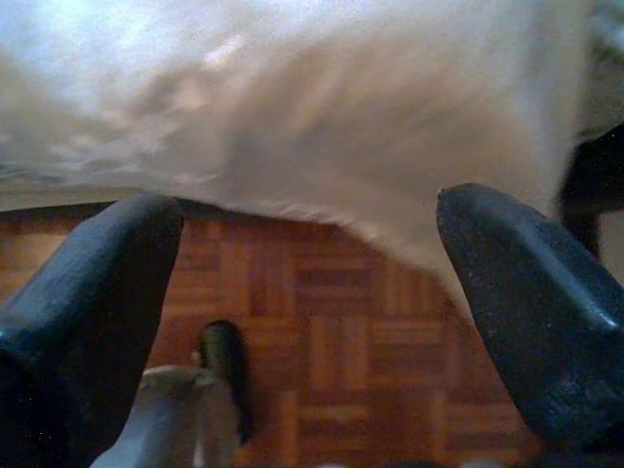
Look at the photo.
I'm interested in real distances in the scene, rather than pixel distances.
Prompt: Distance from pixel (157, 285) to pixel (253, 39)?
Response: 84 mm

Prompt: Estimate the camera's range to pixel (95, 75).
Response: 138 mm

Prompt: Looking at this photo, what's the depth of pixel (265, 160)?
Response: 167 mm

